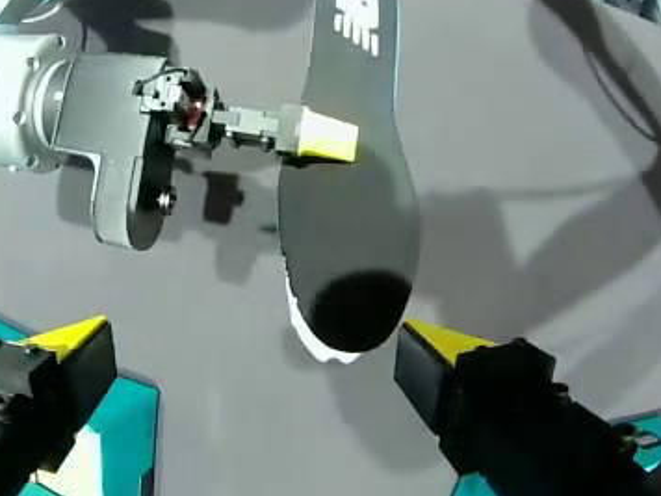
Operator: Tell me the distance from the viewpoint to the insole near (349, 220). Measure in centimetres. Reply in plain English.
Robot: The insole near (349, 220) appears at a camera distance of 23.6 cm.
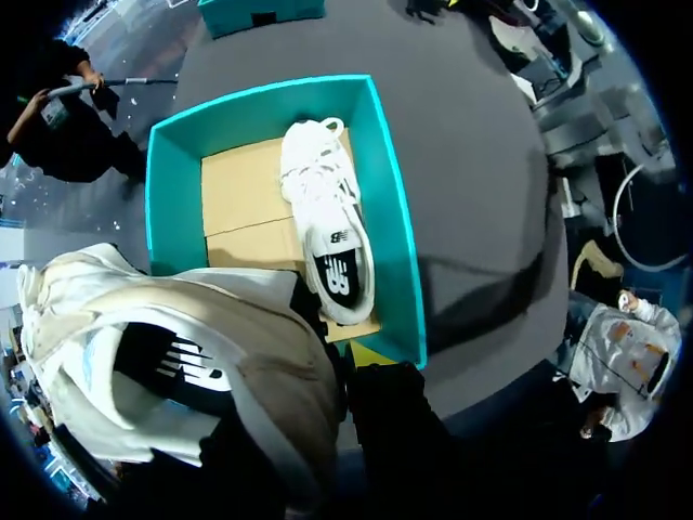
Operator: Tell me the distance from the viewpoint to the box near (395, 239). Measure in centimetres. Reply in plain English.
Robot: The box near (395, 239) appears at a camera distance of 25.8 cm.
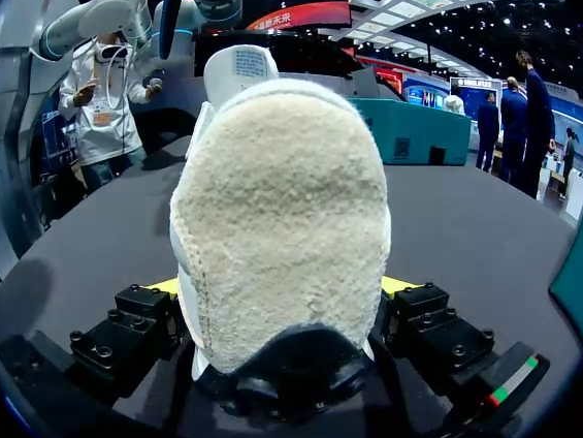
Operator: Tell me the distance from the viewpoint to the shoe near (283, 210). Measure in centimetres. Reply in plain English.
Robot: The shoe near (283, 210) appears at a camera distance of 5.1 cm.
